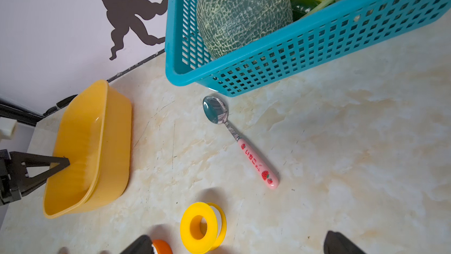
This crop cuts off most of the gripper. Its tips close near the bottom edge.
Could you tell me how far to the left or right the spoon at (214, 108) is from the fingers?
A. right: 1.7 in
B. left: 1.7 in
B
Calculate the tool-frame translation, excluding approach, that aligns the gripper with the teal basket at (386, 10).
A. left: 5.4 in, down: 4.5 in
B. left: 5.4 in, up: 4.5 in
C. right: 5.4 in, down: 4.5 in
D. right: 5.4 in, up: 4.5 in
D
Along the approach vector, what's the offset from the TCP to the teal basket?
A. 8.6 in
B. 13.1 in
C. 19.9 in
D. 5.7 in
D
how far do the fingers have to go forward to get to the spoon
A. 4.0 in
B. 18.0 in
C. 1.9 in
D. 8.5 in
D
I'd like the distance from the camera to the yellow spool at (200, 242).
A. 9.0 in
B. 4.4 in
A
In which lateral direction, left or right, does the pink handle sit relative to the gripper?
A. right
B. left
A
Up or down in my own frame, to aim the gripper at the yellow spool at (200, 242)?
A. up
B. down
B
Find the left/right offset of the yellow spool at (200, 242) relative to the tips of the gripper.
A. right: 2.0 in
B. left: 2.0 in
B
